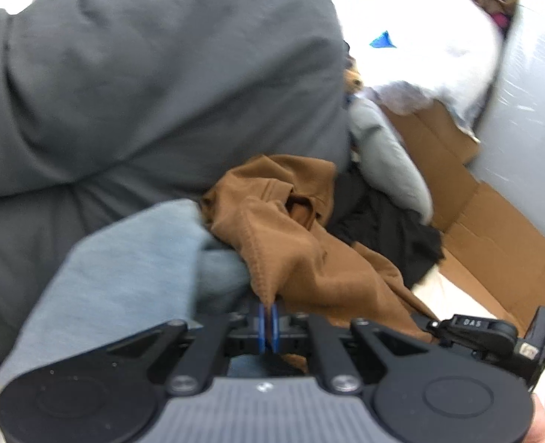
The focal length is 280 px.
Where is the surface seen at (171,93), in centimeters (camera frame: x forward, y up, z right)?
(24.7, 13.4, -10.4)

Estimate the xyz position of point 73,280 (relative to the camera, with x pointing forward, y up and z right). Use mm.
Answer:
(159, -42, -147)

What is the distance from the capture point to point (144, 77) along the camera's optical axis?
0.719 ft

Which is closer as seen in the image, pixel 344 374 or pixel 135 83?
pixel 344 374

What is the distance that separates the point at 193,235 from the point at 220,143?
0.570 feet

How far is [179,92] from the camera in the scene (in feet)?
0.824

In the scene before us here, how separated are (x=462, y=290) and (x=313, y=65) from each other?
60.2 cm

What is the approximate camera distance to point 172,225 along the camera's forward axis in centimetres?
18.4

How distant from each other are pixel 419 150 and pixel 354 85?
25.9 centimetres

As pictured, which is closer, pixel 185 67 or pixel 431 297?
pixel 185 67

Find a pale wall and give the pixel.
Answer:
(535,123)

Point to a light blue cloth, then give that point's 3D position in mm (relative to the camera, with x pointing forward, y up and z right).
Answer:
(126, 268), at (155, -30, -94)

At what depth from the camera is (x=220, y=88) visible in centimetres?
27.0

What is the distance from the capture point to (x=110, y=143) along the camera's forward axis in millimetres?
222

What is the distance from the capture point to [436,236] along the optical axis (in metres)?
0.448

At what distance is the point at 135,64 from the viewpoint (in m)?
0.207

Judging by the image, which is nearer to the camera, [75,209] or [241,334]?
[241,334]

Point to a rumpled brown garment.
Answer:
(290, 242)

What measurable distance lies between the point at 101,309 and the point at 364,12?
771 millimetres

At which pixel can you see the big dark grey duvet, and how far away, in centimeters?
[148,97], 23.1 centimeters

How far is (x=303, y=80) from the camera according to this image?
35.1 cm
